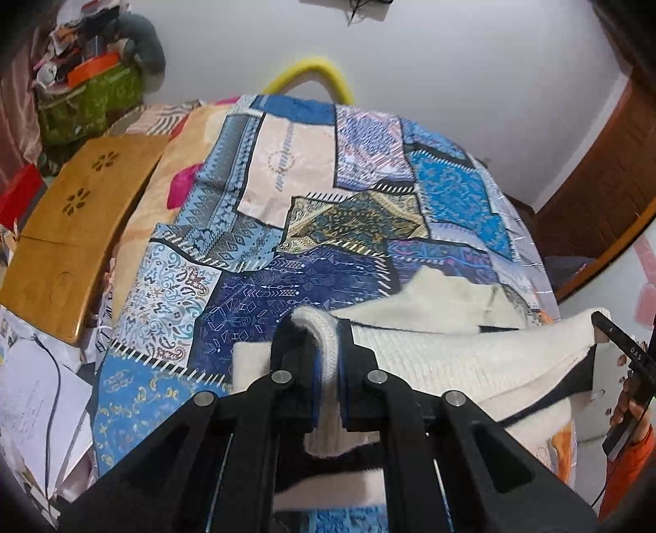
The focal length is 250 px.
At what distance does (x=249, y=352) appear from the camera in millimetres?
194

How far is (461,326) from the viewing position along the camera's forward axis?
243mm

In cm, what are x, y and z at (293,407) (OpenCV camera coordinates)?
(-1.1, 4.4, 6.9)

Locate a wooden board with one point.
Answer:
(78, 238)

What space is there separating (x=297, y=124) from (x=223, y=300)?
0.431 metres

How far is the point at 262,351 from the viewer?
195 millimetres

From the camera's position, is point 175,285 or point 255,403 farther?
point 175,285

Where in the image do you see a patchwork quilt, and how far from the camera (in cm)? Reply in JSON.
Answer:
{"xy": [311, 197], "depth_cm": 45.2}

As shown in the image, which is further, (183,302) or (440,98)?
(440,98)

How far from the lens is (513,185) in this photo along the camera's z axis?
5.336 feet

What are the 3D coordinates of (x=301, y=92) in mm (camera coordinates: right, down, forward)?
(-142, -911, 1106)

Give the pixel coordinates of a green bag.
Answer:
(83,102)

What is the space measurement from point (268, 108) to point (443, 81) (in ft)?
3.689

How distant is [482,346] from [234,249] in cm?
31.5

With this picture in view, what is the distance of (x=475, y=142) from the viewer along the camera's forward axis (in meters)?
1.343

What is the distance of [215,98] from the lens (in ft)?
3.517

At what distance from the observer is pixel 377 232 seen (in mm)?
369

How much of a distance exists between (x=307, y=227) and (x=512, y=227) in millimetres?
552

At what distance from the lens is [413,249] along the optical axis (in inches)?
13.80

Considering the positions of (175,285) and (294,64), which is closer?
(175,285)
